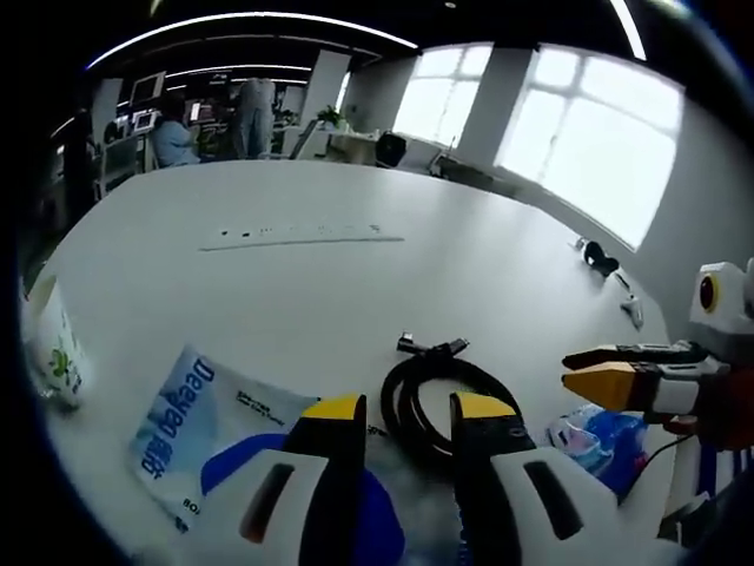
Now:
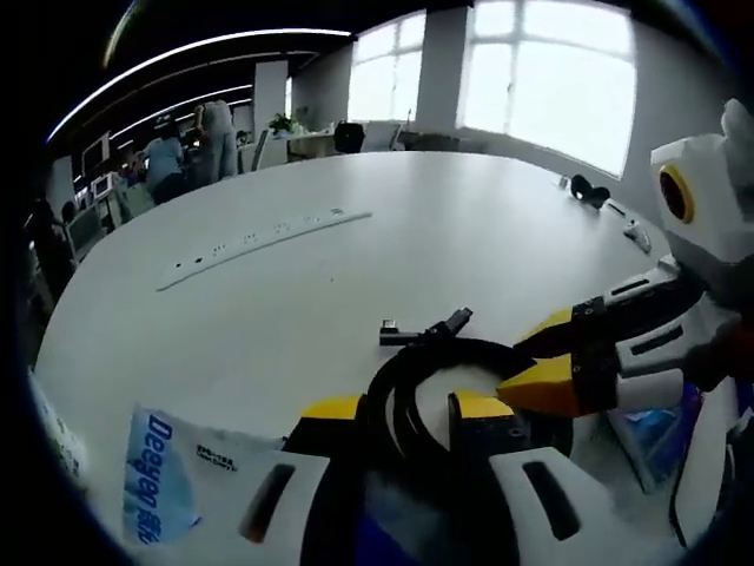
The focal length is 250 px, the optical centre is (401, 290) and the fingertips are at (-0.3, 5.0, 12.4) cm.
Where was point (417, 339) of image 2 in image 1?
[426, 352]
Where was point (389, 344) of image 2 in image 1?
[404, 351]
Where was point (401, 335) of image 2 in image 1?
[414, 346]
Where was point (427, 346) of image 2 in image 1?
[432, 358]
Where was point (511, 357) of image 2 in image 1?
[494, 384]
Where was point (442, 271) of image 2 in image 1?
[453, 303]
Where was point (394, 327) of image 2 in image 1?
[410, 338]
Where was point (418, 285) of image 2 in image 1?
[432, 310]
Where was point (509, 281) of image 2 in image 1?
[507, 325]
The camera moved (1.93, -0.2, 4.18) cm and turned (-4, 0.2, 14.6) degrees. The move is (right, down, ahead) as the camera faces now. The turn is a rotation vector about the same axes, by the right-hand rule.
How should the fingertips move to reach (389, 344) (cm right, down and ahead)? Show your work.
In image 1: (404, 351)
Lens distortion: small
Corrected for the turn = (404, 351) rotated by (4, -0.2, -14.6) degrees = (416, 330)
Parallax in x = 416 - 389 = 27 px
Pixels from centre = 416 - 401 = 15 px
Depth = (focal length × move right - pixels from centre × move ahead) / parallax = (250 × 1.93 - 15 × 4.18) / 27 = (482.5 - 62.7) / 27 = 419.8 / 27 = 15.5 cm
Right of the camera = (x - centre x) × depth / focal length = (389 - 401) × 15.5 / 250 = -0.7 cm
Down from the camera = (y - centre y) × depth / focal length = (344 - 290) × 15.5 / 250 = 3.3 cm
From the fingertips = (right, down, depth) - fingertips = (-0.7, 3.3, 15.5) - (-0.3, 5.0, 12.4) = (-0.4, -1.7, 3.1) cm
Would closing now pinch that exact spot? no
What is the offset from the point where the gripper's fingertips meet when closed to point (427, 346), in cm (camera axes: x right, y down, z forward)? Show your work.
In image 1: (432, 358)
Lens distortion: too large to triangulate
Depth ≈ 14.5 cm
Right of the camera = (x - centre x) × depth / focal length = (427 - 401) × 14.5 / 250 = 1.5 cm
Down from the camera = (y - centre y) × depth / focal length = (346 - 290) × 14.5 / 250 = 3.2 cm
From the fingertips = (right, down, depth) - fingertips = (1.5, 3.2, 14.5) - (-0.3, 5.0, 12.4) = (1.8, -1.8, 2.1) cm
Would closing now pinch that exact spot? no
